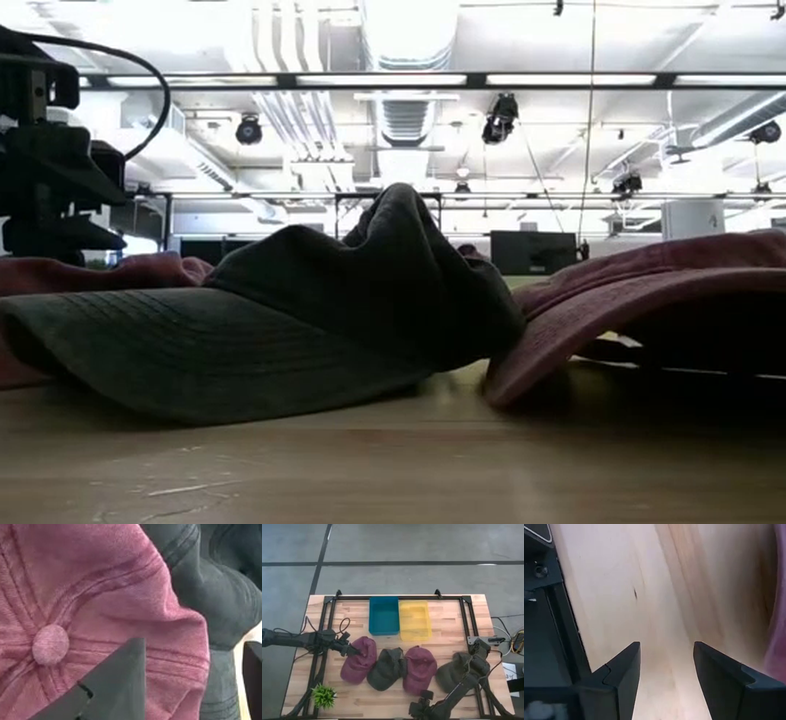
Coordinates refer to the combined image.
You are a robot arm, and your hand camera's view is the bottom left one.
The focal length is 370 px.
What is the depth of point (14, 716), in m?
0.127
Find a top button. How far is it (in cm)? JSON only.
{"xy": [50, 645], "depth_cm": 13.8}
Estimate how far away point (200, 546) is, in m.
0.241
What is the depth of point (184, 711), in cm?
16.0
